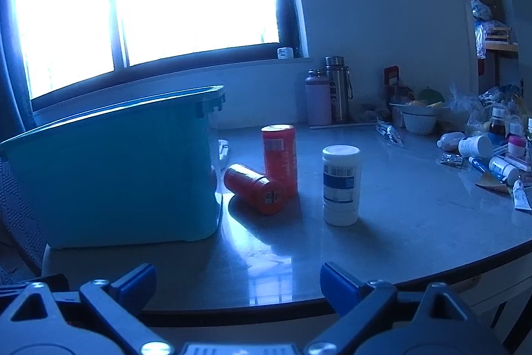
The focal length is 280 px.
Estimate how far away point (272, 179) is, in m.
0.38
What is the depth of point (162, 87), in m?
0.98
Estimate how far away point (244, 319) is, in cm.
24.1
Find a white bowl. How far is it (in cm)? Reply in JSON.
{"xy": [419, 120], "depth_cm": 68.7}
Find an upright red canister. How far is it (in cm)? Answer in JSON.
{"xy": [280, 157], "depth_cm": 40.4}
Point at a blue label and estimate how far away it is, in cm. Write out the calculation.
Position in the image: (340, 184)
Edge pixels: (323, 180), (354, 184)
Size in the image = √((354 - 323)² + (184 - 180)²) = 31 px
Actual size ≈ 3.7 cm
Depth = focal length × actual size / size in the image = 280 × 3.7 / 31 = 33.4 cm
